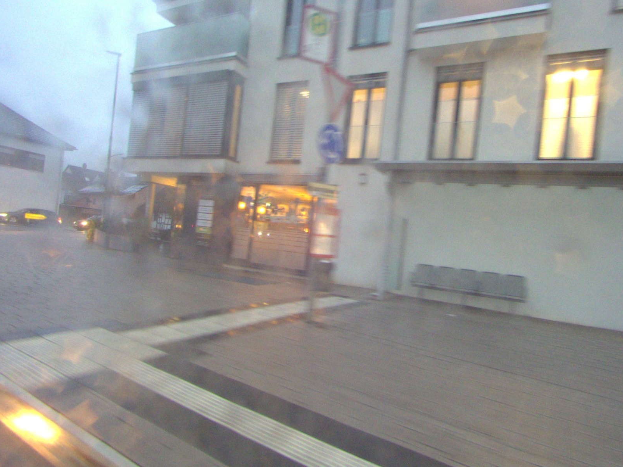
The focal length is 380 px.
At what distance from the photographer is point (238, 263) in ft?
41.5

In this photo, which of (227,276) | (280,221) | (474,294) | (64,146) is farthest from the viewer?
(64,146)

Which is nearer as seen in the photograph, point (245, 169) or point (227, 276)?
point (227, 276)

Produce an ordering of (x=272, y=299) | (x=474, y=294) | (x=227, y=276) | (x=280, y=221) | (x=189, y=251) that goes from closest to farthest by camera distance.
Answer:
1. (x=272, y=299)
2. (x=474, y=294)
3. (x=227, y=276)
4. (x=280, y=221)
5. (x=189, y=251)

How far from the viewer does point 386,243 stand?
10.3m

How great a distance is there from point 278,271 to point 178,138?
5.77m

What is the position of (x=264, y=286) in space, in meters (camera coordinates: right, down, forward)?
(-1.12, 1.23, 9.30)

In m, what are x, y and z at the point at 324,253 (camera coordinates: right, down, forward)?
(0.20, 0.30, 5.77)

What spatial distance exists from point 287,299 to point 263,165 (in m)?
5.93

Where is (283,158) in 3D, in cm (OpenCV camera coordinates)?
(-87, -225, 1206)

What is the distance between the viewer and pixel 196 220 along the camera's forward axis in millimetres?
13655

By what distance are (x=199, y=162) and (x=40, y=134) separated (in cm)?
3534

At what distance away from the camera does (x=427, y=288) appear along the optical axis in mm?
9369

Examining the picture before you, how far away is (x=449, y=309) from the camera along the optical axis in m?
8.54

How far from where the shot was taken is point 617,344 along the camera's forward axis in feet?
21.1

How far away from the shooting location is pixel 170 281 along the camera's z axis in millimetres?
8427

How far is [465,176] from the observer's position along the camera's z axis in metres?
7.91

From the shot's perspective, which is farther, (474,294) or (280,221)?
(280,221)

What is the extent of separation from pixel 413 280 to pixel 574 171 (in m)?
4.33

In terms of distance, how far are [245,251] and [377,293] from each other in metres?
4.81

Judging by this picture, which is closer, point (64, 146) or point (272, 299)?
point (272, 299)

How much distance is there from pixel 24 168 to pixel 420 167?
137 ft

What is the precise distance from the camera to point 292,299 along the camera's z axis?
7.63 meters
